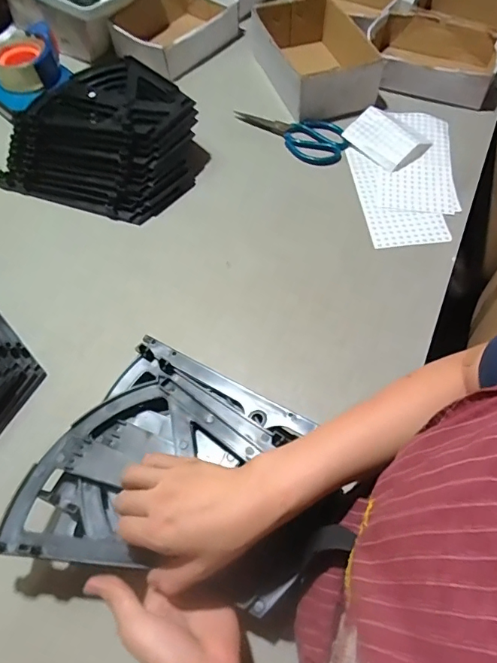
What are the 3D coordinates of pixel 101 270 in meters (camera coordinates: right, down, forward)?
(-0.214, -0.090, 0.679)

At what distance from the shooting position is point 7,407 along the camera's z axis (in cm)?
56.3

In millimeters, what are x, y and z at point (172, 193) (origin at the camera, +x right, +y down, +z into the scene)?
(-122, -225, 741)

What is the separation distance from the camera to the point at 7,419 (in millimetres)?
563

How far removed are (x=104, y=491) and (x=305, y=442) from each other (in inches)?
8.56

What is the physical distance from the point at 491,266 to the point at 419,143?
1.283 ft

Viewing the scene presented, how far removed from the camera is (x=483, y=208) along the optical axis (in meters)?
0.895

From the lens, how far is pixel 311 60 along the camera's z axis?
1.040 metres

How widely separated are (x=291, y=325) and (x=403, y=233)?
0.237m

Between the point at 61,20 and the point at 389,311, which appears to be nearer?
the point at 389,311

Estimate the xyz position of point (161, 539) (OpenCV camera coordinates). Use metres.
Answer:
(-0.068, 0.164, 0.361)

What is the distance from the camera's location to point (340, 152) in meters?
0.785

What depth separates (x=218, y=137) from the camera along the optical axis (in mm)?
805

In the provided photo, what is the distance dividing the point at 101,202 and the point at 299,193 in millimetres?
315

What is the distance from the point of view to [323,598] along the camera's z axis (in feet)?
1.186

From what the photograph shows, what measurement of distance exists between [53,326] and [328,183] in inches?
18.86

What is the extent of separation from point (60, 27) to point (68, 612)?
3.437ft

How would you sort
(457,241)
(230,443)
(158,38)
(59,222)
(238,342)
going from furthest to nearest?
(158,38) > (59,222) > (457,241) > (238,342) > (230,443)

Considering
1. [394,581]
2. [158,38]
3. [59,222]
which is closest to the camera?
[394,581]

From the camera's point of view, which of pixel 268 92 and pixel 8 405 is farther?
pixel 268 92

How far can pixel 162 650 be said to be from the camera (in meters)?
0.351

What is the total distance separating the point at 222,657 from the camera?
359 mm

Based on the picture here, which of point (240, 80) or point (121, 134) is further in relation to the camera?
point (240, 80)
